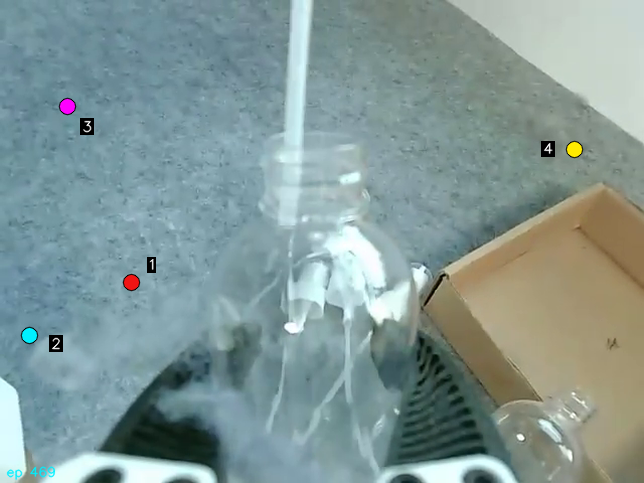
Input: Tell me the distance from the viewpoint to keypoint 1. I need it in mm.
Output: About 260 mm
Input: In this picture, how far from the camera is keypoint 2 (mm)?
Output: About 235 mm
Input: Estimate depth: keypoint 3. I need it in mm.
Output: About 333 mm
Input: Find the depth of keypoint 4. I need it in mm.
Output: About 384 mm
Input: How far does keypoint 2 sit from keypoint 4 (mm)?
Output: About 410 mm
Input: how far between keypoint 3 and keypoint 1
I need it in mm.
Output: About 163 mm
